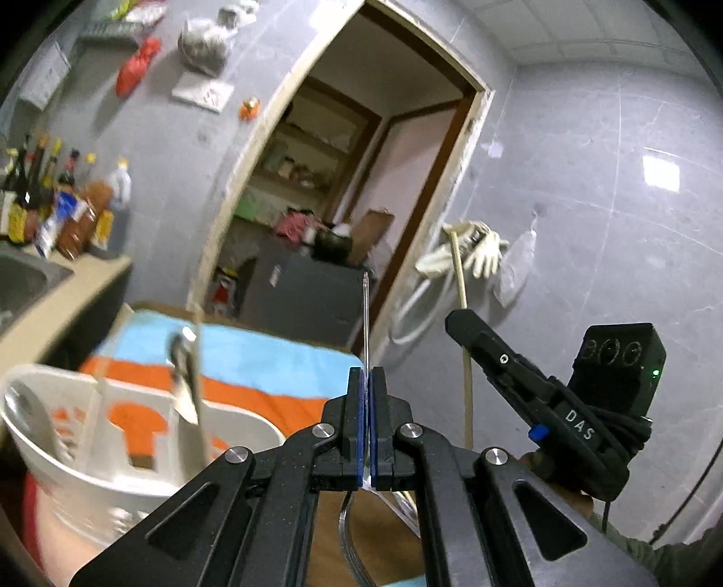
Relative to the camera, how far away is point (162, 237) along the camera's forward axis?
61.0 cm

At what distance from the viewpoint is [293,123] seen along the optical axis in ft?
5.744

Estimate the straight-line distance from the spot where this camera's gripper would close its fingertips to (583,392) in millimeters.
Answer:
161

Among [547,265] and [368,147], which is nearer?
[547,265]

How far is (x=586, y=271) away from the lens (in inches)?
24.15

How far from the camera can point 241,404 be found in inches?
13.26

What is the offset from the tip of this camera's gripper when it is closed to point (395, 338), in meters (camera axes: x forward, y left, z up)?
(0.978, -0.130, -0.102)

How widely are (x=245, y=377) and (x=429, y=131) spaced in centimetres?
169.7

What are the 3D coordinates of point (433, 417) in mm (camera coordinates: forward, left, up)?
(939, -258, -416)

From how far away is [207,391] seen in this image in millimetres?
319

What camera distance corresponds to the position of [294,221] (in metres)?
1.769

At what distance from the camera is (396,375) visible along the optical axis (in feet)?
3.772

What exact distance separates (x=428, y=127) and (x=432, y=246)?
0.995 meters

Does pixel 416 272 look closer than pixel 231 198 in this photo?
No

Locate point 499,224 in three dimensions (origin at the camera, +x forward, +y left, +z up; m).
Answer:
(0.911, -0.504, 0.299)

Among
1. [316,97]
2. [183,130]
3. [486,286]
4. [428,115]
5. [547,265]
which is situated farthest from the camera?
[316,97]

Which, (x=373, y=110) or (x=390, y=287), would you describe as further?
(x=373, y=110)

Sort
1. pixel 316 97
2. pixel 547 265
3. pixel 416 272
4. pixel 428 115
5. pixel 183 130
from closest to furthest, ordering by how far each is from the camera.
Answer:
pixel 183 130 < pixel 547 265 < pixel 416 272 < pixel 428 115 < pixel 316 97

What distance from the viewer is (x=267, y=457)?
7.1 centimetres

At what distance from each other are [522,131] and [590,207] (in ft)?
1.626

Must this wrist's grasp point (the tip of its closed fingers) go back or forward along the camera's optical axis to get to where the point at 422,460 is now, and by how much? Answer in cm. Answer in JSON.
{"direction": "back", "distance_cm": 6.4}

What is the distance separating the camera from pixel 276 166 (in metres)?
1.815

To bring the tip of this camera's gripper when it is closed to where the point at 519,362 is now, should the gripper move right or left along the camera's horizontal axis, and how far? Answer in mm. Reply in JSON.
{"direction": "right", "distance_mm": 75}

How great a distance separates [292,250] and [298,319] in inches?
13.08

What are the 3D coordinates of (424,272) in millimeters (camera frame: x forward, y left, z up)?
(951, -213, 115)

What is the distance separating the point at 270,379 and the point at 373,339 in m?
0.737

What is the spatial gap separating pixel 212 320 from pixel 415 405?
0.823m
